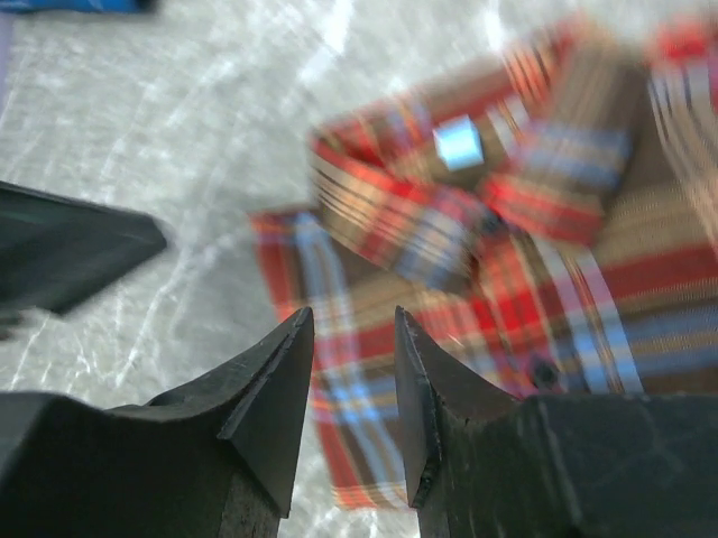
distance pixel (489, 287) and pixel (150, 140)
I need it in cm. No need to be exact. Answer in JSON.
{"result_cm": 35}
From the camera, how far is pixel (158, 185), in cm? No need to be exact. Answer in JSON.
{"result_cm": 40}
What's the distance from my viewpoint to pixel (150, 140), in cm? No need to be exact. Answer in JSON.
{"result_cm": 41}
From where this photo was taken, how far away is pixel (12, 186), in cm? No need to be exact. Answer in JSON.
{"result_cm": 19}
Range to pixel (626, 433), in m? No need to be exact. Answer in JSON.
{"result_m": 0.03}
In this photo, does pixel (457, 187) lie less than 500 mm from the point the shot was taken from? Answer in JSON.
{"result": true}
